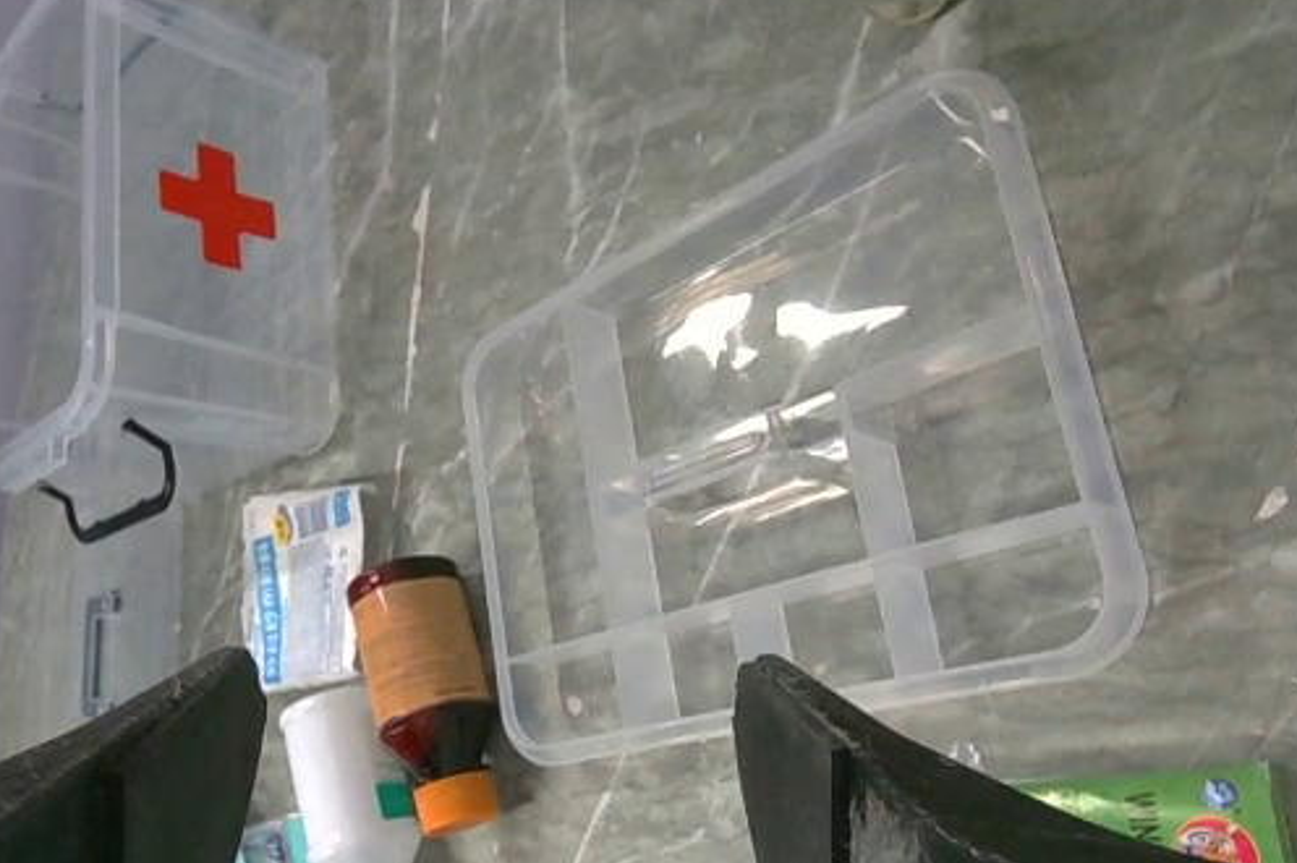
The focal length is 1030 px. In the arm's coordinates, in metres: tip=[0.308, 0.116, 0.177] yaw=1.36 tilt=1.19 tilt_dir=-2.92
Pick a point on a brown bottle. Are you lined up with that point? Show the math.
Brown bottle: at (419, 681)
Where the gripper would land if it went straight down: (959, 663)
Error right in the image ≈ -0.185 m
Error up in the image ≈ -0.007 m
Image right, in the arm's axes = (cos(yaw), sin(yaw)) = (cos(1.36), sin(1.36)) = (0.209, 0.978)
Image up, in the arm's axes = (-sin(yaw), cos(yaw)) = (-0.978, 0.209)
Move = error right · image right + error up · image up = -0.185 · (0.209, 0.978) + (-0.007) · (-0.978, 0.209) = (-0.032, -0.182) m
Target = tip + move = (0.308, 0.116) + (-0.032, -0.182) = (0.276, -0.066) m
Length of the move = √((-0.032)² + (-0.182)²) = 0.185 m
Lined up (within 0.02 m)? 0.185 ≥ 0.02, so no
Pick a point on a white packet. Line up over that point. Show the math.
White packet: at (302, 584)
Where the gripper would land if it went straight down: (959, 663)
Error right in the image ≈ -0.296 m
Error up in the image ≈ 0.034 m
Image right, in the arm's axes = (cos(yaw), sin(yaw)) = (cos(1.36), sin(1.36)) = (0.209, 0.978)
Image up, in the arm's axes = (-sin(yaw), cos(yaw)) = (-0.978, 0.209)
Move = error right · image right + error up · image up = -0.296 · (0.209, 0.978) + 0.034 · (-0.978, 0.209) = (-0.095, -0.282) m
Target = tip + move = (0.308, 0.116) + (-0.095, -0.282) = (0.213, -0.166) m
Length of the move = √((-0.095)² + (-0.282)²) = 0.298 m
Lined up already (within 0.02 m)? 0.298 ≥ 0.02, so no
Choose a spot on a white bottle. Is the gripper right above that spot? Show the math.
White bottle: at (349, 825)
Where the gripper would land if it went straight down: (959, 663)
Error right in the image ≈ -0.228 m
Error up in the image ≈ -0.063 m
Image right, in the arm's axes = (cos(yaw), sin(yaw)) = (cos(1.36), sin(1.36)) = (0.209, 0.978)
Image up, in the arm's axes = (-sin(yaw), cos(yaw)) = (-0.978, 0.209)
Move = error right · image right + error up · image up = -0.228 · (0.209, 0.978) + (-0.063) · (-0.978, 0.209) = (0.014, -0.236) m
Target = tip + move = (0.308, 0.116) + (0.014, -0.236) = (0.322, -0.120) m
Length of the move = √(0.014² + (-0.236)²) = 0.236 m
Lined up (within 0.02 m)? 0.236 ≥ 0.02, so no
